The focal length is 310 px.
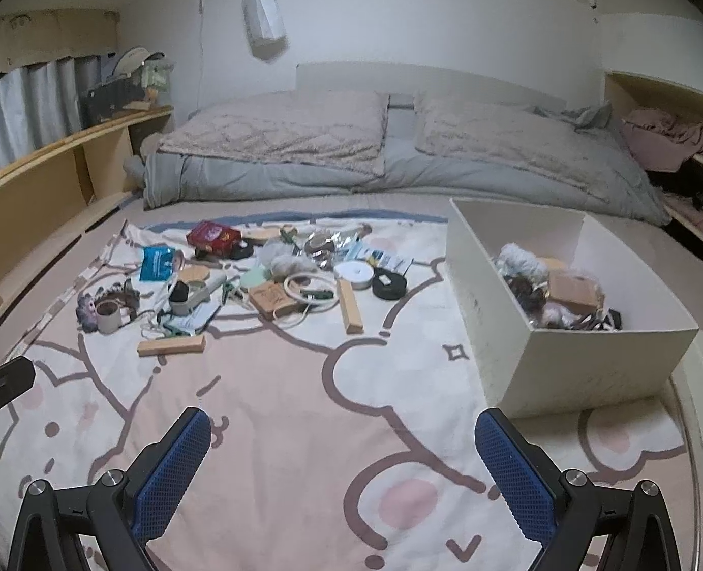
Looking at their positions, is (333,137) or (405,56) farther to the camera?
(405,56)

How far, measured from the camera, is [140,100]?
2.778 ft

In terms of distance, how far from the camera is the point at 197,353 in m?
0.338

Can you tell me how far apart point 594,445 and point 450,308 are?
0.256 metres

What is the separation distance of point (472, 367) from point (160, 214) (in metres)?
0.873

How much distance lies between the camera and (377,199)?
81.0 cm

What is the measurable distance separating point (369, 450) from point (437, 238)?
41.3 centimetres

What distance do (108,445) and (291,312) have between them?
0.920 ft

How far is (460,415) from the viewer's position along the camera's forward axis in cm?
26.6

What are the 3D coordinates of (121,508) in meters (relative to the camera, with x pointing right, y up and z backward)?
(-0.056, -0.052, -0.045)

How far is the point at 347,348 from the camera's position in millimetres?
347

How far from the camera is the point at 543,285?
39.1cm

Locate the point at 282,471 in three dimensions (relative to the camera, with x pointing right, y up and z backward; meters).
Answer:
(-0.057, -0.152, -0.220)

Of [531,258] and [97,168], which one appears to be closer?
[531,258]

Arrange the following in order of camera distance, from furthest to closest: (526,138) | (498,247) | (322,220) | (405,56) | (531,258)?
(405,56) → (526,138) → (322,220) → (498,247) → (531,258)

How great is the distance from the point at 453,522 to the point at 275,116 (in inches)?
41.91

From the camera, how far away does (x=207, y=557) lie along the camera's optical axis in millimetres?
146

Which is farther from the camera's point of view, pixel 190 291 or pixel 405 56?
pixel 405 56

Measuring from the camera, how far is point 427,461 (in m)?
0.228

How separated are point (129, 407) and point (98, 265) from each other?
0.396 metres

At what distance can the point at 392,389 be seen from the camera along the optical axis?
29.6 centimetres

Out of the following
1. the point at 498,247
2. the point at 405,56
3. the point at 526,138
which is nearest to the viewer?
the point at 498,247

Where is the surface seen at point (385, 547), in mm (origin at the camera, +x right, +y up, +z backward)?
(26, -186, -166)
